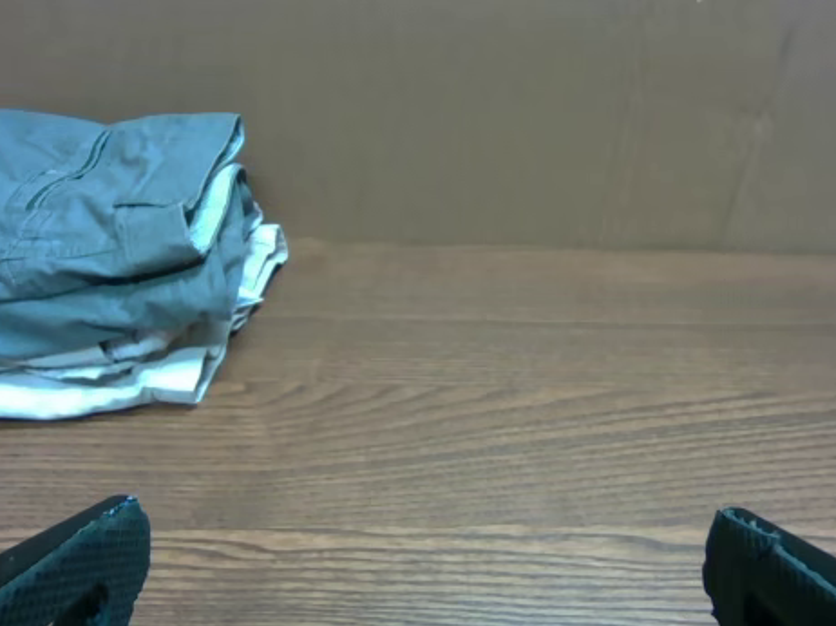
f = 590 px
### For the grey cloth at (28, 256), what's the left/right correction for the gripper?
Left 0.228 m

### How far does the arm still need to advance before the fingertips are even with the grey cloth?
0.242 m

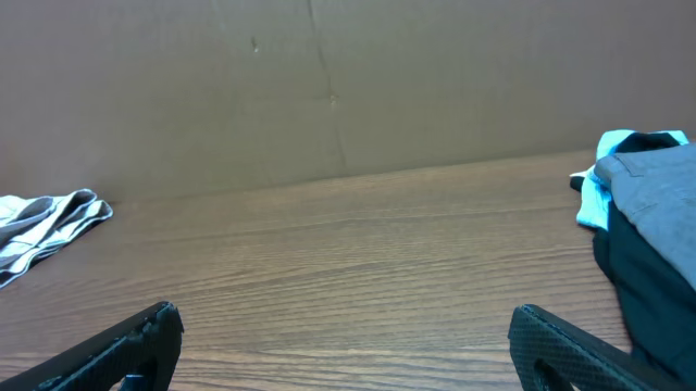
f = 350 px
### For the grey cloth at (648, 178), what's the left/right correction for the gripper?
Right 0.321 m

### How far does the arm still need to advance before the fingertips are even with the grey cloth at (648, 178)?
0.275 m

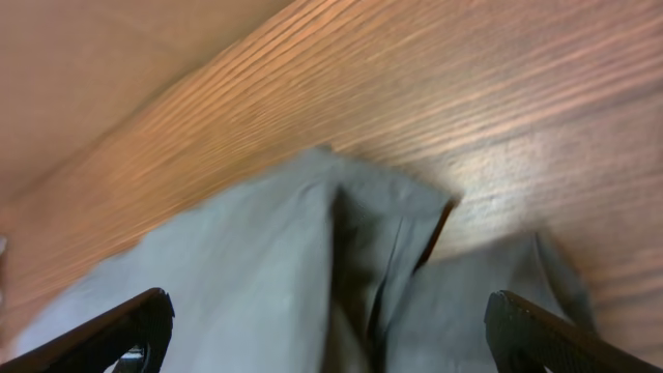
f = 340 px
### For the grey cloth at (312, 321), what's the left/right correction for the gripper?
Left 0.008 m

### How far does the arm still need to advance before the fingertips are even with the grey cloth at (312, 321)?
0.042 m

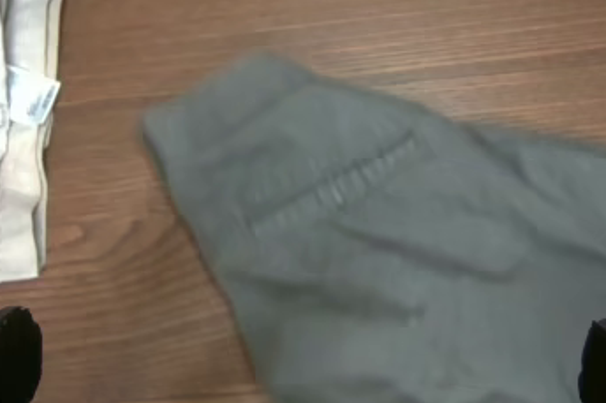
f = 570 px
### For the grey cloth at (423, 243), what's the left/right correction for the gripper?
Right 0.080 m

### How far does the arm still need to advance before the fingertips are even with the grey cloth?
0.270 m

